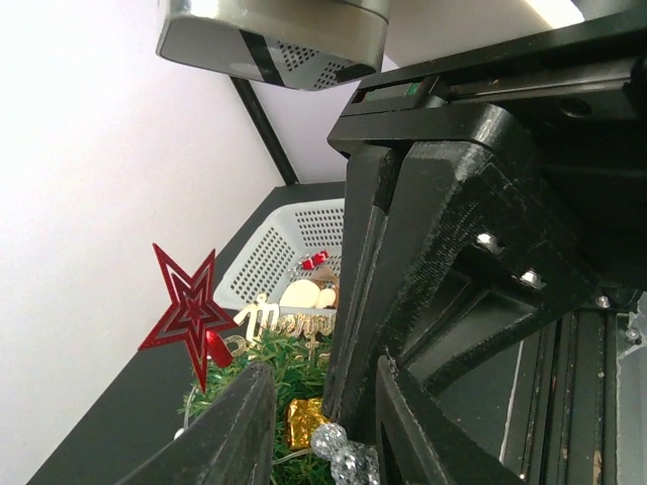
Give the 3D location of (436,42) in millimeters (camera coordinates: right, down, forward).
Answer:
(29, -52, 102)

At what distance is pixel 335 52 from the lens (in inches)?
2.96

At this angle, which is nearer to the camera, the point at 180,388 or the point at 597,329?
the point at 597,329

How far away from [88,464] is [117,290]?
0.992 feet

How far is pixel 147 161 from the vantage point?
0.821 metres

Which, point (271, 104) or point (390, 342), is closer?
point (390, 342)

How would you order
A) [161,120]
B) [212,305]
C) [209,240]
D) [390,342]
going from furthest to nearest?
[209,240]
[161,120]
[212,305]
[390,342]

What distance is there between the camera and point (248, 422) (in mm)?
64

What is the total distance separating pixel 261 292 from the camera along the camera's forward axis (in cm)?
74.2

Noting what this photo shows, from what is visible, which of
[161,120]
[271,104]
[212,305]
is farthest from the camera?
[271,104]

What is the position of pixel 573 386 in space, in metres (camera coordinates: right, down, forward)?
(0.287, 0.164, 0.453)

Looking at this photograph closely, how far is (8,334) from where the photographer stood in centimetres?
63.4

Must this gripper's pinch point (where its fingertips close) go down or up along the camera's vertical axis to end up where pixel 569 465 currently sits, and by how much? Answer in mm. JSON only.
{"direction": "down", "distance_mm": 192}

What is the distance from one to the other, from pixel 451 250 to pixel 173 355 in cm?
77.9

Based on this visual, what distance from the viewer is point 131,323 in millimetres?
806

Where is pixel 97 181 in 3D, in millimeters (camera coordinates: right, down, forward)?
(-428, -119, 740)

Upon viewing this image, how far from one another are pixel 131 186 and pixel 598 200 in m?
0.848

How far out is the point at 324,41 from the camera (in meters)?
0.073

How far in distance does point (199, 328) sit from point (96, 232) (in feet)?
2.019

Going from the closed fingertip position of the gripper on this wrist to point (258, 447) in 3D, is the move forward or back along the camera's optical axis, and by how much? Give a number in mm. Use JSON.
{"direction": "back", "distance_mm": 22}

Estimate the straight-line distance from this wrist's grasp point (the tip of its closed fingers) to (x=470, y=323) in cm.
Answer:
4.7

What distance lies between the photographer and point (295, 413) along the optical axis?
281 millimetres

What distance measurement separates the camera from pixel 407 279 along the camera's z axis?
8.9 cm

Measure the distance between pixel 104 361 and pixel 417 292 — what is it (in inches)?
32.91

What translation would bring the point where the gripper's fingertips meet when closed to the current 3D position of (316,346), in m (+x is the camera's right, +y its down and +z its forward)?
(-0.007, 0.052, 0.236)

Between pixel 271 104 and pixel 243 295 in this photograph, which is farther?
pixel 271 104

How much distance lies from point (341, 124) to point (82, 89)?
0.768m
